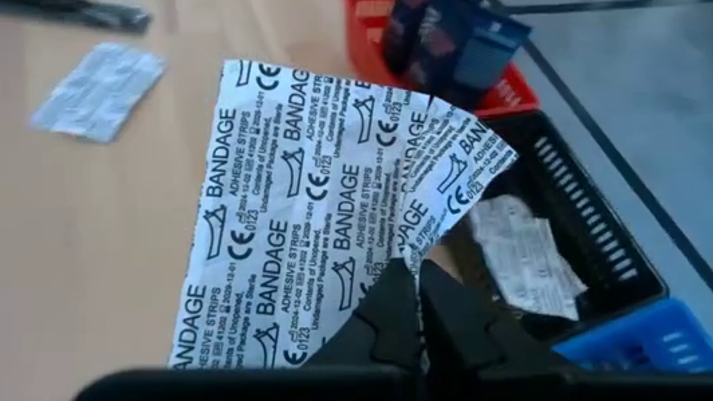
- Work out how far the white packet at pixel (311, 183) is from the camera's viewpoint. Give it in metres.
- 0.114 m
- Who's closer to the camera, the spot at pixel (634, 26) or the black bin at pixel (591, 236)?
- the black bin at pixel (591, 236)
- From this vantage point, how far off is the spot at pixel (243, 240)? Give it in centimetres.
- 10.9 cm
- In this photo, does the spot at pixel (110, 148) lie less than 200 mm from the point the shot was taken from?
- no
